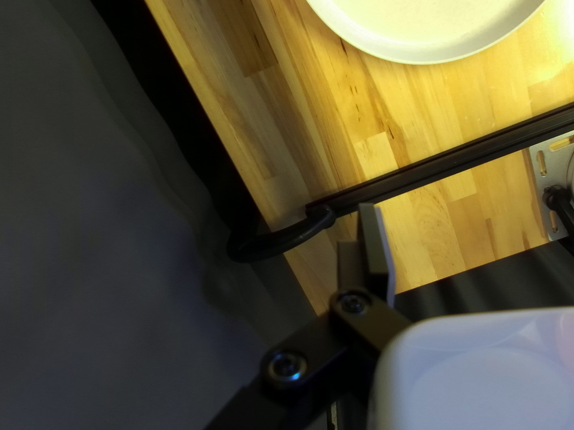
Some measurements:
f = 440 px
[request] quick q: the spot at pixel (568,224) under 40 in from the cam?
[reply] yes
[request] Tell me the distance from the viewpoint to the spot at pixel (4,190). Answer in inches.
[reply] About 13.0 in from the camera.
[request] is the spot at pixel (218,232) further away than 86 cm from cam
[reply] no
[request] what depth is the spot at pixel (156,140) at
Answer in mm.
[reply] Somewhere near 471 mm.
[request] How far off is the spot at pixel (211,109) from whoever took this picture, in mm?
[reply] About 429 mm.
